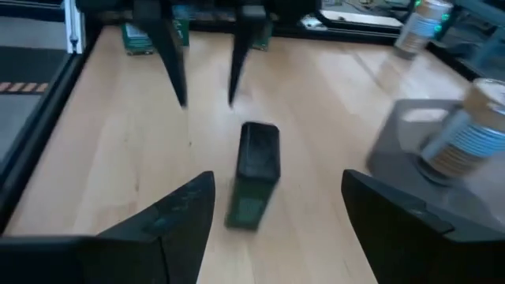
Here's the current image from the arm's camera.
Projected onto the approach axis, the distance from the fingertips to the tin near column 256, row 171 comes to 57 millimeters.
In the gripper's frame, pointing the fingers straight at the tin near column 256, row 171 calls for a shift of 8 millimeters left and 22 millimeters down.
